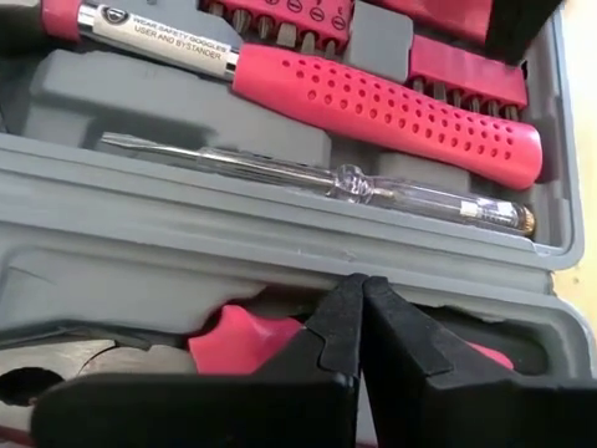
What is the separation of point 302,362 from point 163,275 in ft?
0.170

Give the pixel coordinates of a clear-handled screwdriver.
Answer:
[407, 193]

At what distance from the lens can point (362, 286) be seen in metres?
0.097

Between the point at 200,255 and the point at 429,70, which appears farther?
the point at 429,70

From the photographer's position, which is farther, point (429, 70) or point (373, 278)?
point (429, 70)

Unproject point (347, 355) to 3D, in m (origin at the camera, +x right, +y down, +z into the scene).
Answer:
(0.008, 0.021, 0.064)

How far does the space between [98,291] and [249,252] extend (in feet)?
0.120

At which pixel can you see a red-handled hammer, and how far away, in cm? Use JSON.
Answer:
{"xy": [387, 106], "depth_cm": 12.0}

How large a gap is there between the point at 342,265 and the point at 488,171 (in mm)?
64

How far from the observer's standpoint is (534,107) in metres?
0.145

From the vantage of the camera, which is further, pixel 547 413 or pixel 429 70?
pixel 429 70

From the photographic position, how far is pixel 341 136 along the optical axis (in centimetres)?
12.4

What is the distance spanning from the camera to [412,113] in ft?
0.400

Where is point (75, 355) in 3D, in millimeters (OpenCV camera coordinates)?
(-51, 30, 93)

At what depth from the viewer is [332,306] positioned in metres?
0.085

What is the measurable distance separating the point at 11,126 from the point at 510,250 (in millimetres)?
143

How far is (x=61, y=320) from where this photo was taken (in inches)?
3.70

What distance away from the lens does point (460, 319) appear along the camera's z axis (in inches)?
4.45

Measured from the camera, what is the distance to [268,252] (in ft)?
0.332
